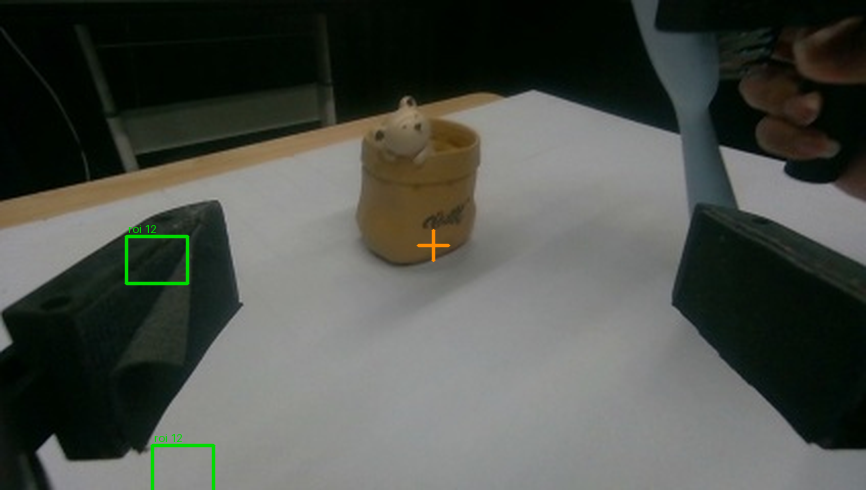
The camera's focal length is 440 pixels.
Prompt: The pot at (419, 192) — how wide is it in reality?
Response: 2.9 in

